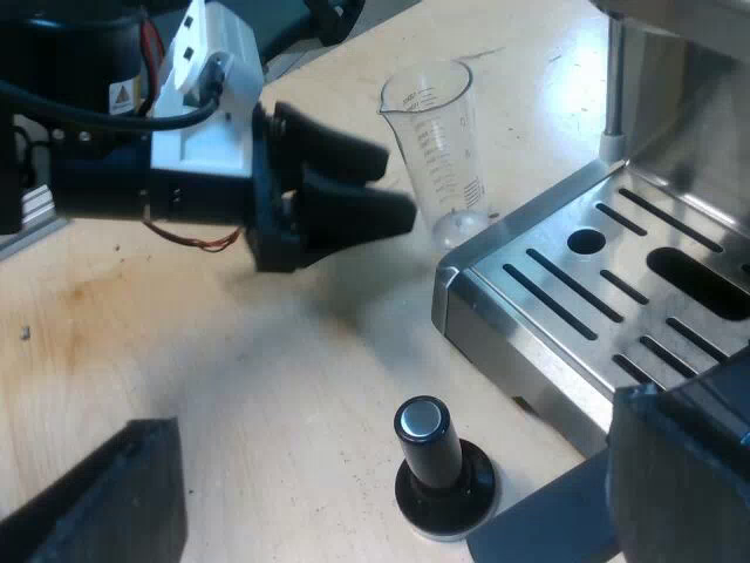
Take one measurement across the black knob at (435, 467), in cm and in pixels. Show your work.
Real size ~ 4.5 cm
Opposite edges: (397, 499), (468, 442)
Size in the image = sqrt((468 - 397)**2 + (499 - 442)**2) = 91 px
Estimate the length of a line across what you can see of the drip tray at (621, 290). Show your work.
Real size ~ 13.6 cm
Opposite edges: (489, 376), (713, 219)
Size in the image = sqrt((713 - 489)**2 + (376 - 219)**2) = 274 px
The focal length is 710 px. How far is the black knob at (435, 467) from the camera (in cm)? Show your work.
Depth = focal length * real size / size in the image = 710 * 4.5 / 91 = 35.1 cm
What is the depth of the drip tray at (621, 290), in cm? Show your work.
Depth = focal length * real size / size in the image = 710 * 13.6 / 274 = 35.2 cm
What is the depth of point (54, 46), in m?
0.297
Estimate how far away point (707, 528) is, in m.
0.085
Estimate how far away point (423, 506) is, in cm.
34.1
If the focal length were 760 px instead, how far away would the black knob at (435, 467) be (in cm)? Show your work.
Depth = focal length * real size / size in the image = 760 * 4.5 / 91 = 37.6 cm
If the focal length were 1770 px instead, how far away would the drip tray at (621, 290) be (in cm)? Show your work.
Depth = focal length * real size / size in the image = 1770 * 13.6 / 274 = 87.9 cm
